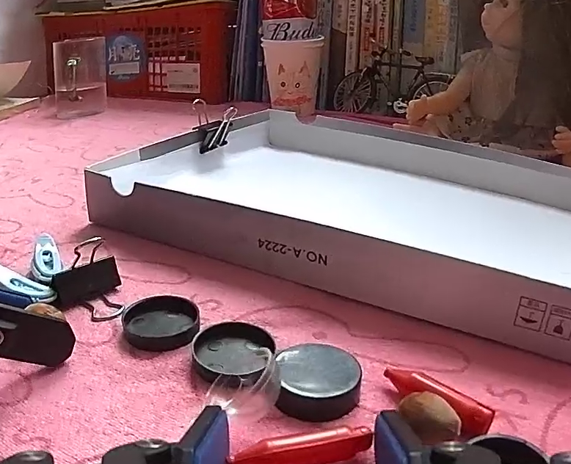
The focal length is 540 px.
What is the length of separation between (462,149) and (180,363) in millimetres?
308

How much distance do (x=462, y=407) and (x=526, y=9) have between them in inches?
17.28

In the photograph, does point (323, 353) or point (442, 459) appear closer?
point (442, 459)

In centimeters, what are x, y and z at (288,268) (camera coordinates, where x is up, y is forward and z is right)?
(-1.7, 26.5, 0.1)

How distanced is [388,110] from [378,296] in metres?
0.47

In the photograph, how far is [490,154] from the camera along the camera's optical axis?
1.358ft

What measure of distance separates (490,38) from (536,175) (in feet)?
0.66

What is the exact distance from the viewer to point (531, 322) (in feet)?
0.70

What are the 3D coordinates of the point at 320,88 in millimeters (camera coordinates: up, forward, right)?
(192, 714, 45)

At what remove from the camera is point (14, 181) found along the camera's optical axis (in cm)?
41.5

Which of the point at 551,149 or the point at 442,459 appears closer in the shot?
the point at 442,459

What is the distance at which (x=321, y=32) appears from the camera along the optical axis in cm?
69.6

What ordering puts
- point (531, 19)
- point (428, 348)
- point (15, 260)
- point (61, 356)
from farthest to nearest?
point (531, 19) → point (15, 260) → point (428, 348) → point (61, 356)

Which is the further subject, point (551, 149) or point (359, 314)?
point (551, 149)

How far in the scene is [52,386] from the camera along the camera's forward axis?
0.19 metres

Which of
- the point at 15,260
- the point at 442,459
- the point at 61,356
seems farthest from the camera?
the point at 15,260

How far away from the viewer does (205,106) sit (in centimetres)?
73.1

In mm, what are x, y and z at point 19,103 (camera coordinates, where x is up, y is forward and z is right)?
(195, 718, -385)

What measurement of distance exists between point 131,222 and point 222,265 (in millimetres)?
67

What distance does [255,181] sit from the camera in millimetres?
403

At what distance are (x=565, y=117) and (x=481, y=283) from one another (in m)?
0.34

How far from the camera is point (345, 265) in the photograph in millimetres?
249

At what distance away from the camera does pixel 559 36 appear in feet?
1.45
